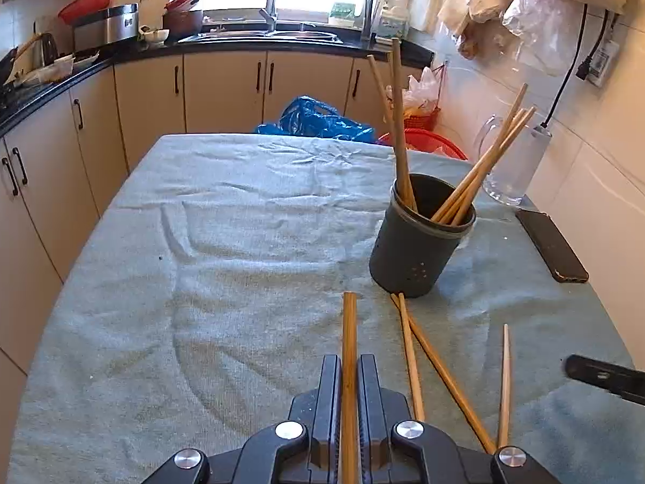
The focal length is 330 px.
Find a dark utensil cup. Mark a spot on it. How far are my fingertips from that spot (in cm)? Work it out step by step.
Where the fingertips would meet: pixel (348, 365), depth ≈ 13.1 cm
Dark utensil cup: pixel (412, 250), depth ≈ 28.9 cm
Forward = object depth - fingertip depth = 28.9 - 13.1 = 15.8 cm
Right of the fingertips ≈ 5.7 cm
Down from the fingertips ≈ -6.1 cm
Distance = √(forward² + right² + down²) = √(15.8² + 5.7² + (-6.1)²) = 17.9 cm
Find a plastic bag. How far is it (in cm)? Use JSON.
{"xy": [305, 117], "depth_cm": 85.6}
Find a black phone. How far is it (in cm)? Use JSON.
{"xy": [564, 267], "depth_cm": 42.3}
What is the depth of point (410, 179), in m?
0.307
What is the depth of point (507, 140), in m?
0.267
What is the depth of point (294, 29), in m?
1.384
